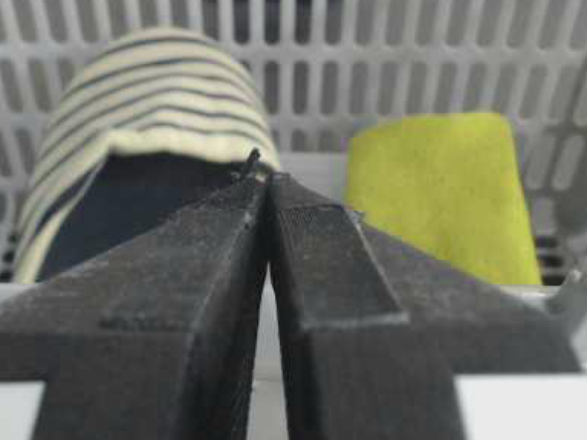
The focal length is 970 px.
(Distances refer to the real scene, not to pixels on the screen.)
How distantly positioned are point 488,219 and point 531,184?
0.149 meters

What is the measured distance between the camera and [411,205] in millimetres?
419

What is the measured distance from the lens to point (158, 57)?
439mm

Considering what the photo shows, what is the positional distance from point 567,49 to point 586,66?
0.017 metres

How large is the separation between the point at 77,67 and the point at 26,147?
0.063m

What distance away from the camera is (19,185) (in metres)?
0.524

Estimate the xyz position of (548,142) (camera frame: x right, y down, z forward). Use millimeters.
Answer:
(139, -42, 529)

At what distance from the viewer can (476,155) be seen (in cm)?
43.0

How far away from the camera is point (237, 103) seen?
433 millimetres

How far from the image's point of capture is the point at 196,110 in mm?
416

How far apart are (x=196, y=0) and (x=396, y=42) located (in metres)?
0.109

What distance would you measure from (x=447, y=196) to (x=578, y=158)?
0.484ft

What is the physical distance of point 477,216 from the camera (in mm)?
411

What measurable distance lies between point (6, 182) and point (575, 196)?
312mm

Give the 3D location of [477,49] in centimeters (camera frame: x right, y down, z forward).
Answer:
(9.2, -8.5, 48.0)

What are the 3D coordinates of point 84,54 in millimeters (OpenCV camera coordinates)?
(-102, -81, 471)

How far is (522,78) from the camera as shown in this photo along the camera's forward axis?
494 mm

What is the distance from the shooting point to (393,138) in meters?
0.441
